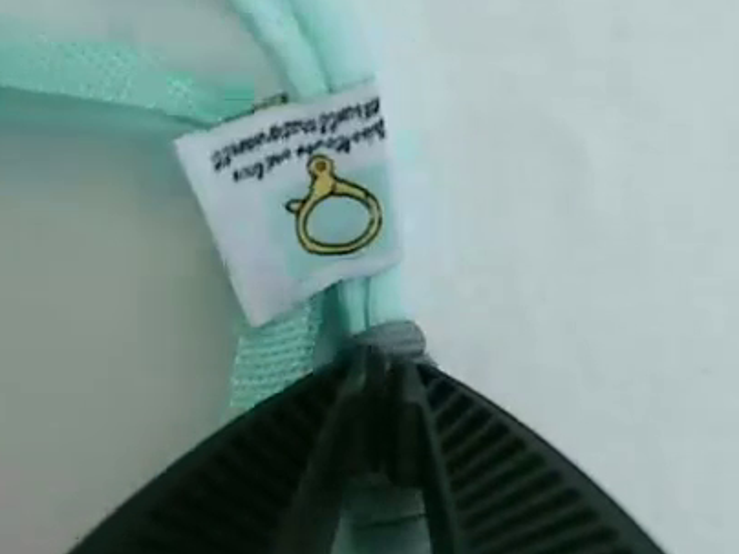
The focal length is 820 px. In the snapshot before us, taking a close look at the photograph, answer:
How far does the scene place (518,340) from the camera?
14.6 cm

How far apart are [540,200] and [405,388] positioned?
1.83 inches

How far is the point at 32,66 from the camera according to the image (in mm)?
145

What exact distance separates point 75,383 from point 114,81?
0.053m

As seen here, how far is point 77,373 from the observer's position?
15.0 centimetres

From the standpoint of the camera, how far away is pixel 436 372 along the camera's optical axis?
125 mm

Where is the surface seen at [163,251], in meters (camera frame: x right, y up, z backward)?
(-0.037, 0.005, -0.150)

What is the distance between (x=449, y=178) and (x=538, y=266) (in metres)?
0.023

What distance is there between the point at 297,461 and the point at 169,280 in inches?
2.13

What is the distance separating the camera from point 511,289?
0.146 m

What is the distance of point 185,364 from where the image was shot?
149 mm

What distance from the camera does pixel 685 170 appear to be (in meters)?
0.145

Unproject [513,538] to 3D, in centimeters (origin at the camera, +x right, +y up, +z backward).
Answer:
(1.6, -2.9, -9.1)

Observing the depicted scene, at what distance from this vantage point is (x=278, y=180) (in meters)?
0.131

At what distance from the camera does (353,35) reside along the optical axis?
144 millimetres

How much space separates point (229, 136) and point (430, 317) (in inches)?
1.87

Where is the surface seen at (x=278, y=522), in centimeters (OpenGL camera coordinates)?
(-1.0, -2.8, -9.7)

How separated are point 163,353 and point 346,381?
0.132 ft
